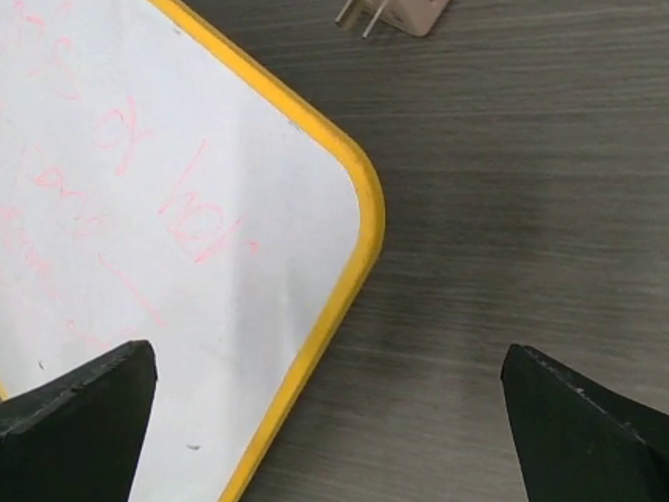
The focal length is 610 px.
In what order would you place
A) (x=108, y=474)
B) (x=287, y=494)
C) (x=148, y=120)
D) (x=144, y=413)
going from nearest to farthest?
(x=108, y=474) → (x=144, y=413) → (x=148, y=120) → (x=287, y=494)

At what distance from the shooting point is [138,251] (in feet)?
0.818

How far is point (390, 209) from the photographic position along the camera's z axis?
328 mm

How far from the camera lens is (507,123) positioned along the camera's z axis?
1.020 ft

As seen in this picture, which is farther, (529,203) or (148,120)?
(529,203)

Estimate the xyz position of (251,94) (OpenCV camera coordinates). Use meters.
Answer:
(-0.026, -0.049, 0.193)

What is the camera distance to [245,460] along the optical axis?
229mm

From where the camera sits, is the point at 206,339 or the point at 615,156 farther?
the point at 615,156

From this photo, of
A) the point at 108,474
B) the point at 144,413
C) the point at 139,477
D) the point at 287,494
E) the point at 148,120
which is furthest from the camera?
the point at 287,494

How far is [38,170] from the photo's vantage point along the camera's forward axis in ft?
0.954

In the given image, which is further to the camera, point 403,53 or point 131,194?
point 403,53

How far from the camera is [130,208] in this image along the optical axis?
0.247m

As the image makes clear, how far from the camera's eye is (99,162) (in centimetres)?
25.6

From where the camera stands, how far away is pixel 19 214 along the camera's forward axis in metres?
0.313

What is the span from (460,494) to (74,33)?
26.8cm

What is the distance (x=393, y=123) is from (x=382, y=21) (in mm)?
61

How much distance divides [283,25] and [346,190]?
23.4cm

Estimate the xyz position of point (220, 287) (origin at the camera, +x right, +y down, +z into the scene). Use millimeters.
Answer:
(-41, 13, 220)

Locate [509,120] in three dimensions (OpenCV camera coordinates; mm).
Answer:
(88, -65, 311)

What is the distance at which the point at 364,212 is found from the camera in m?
0.174

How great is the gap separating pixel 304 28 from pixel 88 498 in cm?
31.5

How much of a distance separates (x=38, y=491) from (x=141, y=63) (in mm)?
173

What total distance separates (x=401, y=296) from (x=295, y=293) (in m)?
0.130
